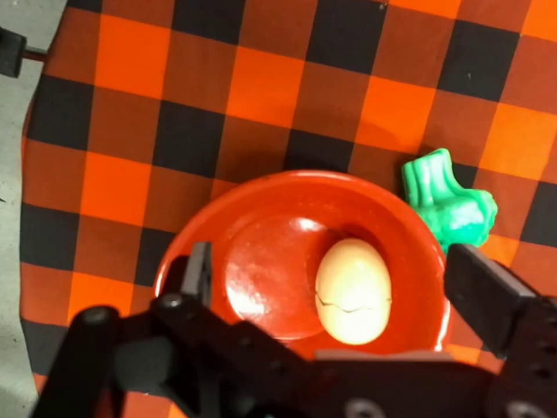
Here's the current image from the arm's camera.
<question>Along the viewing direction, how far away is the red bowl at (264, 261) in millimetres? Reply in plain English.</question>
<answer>About 283 mm.</answer>
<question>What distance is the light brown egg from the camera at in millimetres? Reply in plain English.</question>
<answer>That's 247 mm.</answer>
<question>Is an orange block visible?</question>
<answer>No</answer>
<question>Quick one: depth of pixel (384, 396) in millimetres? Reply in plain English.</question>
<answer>Depth: 84 mm.</answer>
